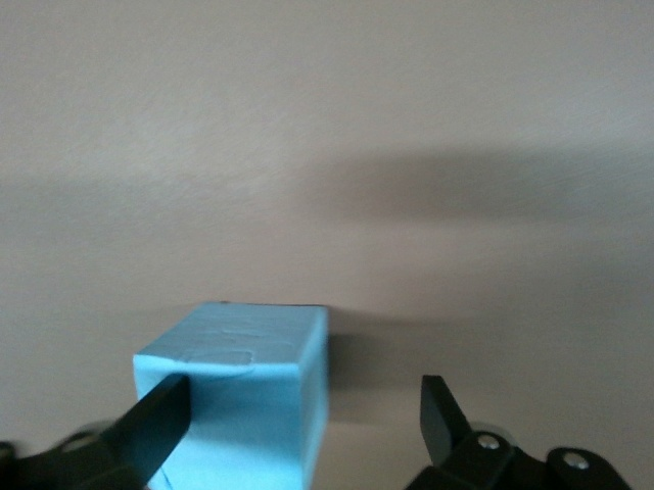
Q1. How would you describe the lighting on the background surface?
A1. Dim and uneven, with soft shadows.

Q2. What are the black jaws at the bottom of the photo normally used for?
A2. They are normally used for grasping and holding objects.

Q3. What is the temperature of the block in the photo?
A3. The temperature of the block cannot be determined from the photo.

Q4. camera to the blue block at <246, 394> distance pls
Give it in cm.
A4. The blue block at <246, 394> sits about 13.9 cm away.

